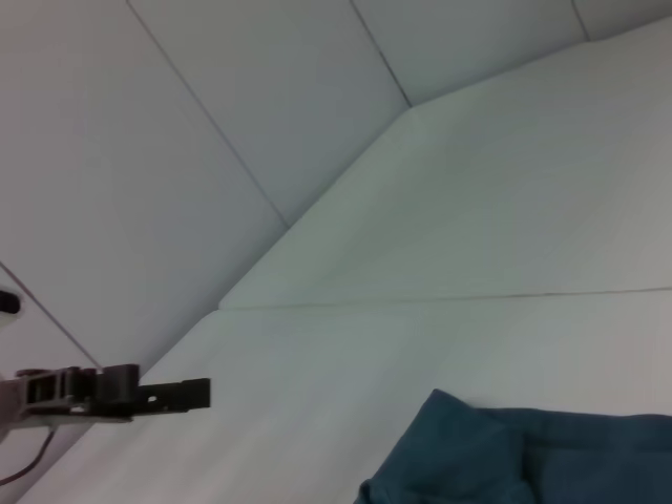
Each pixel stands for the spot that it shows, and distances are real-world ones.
**Question:** Distance of the spot at pixel <279, 69> relative to the spot at pixel <281, 376>? Reply in plain English.
**Answer:** I get 27.0 in.

**Question:** quick q: the spot at pixel <221, 103> farther from cam than the spot at pixel <302, 269>? Answer yes or no.
**Answer:** Yes

**Question:** distance camera the spot at pixel <277, 89>
Reply in plain English.
**Answer:** I'd say 46.0 in.

**Question:** the depth at the spot at pixel <539, 30>? Reply in plain English.
**Answer:** Around 41.9 in.

